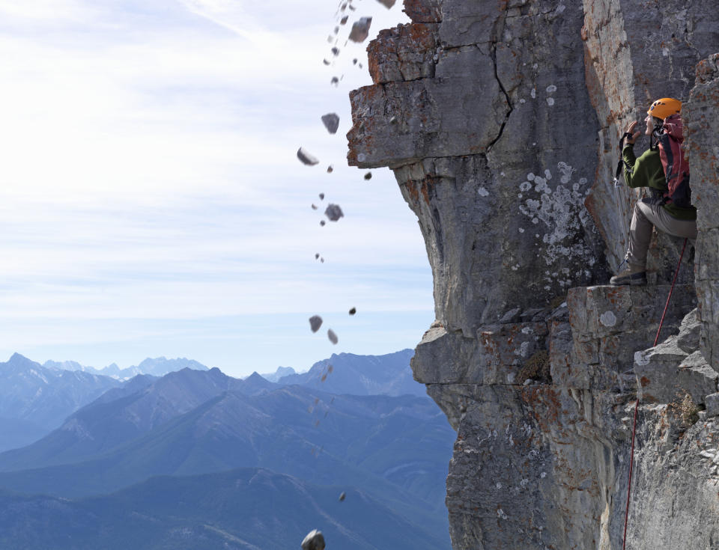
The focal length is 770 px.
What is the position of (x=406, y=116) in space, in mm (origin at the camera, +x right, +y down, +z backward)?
(850, -2885, -14062)

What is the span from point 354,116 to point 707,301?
309 inches

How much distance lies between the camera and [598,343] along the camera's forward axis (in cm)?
1093

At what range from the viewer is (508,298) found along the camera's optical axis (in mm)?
13805

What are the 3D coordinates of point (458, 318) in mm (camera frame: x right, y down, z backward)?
(1860, 814, -14508)

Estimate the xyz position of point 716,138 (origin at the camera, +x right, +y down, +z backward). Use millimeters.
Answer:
(3815, -1457, -8273)

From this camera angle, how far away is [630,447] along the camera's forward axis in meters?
10.1

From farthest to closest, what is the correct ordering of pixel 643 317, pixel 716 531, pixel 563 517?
pixel 563 517 → pixel 643 317 → pixel 716 531

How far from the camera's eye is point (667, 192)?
9234mm

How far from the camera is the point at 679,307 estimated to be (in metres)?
10.0

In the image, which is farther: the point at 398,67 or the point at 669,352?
the point at 398,67

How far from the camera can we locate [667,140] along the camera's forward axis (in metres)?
9.09

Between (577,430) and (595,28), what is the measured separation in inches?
248

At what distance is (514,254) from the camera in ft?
45.4

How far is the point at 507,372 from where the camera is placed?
12984 mm

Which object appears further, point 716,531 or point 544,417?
point 544,417

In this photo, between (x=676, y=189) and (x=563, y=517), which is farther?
(x=563, y=517)

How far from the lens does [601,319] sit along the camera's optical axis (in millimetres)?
10695

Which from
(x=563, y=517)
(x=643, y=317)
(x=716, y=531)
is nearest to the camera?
(x=716, y=531)

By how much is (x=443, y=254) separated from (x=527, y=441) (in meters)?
3.84

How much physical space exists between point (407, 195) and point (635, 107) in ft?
17.6

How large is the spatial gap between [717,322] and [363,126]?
25.5 ft

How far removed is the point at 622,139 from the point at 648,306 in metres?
2.24
